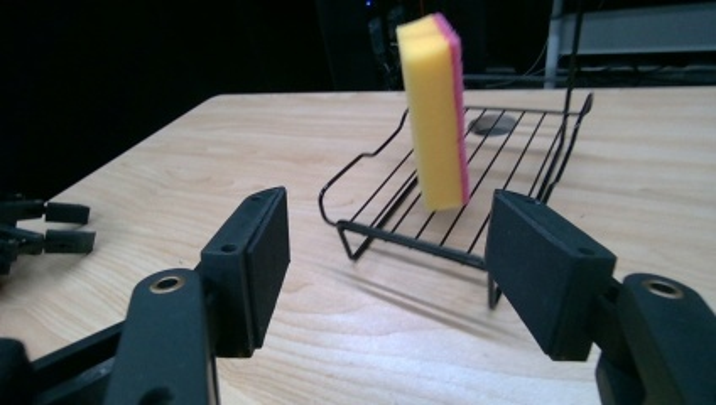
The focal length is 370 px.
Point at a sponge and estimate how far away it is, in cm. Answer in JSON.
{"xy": [428, 39], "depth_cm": 20.3}
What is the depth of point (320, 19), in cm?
161.3
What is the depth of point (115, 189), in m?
0.496
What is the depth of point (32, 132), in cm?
78.4
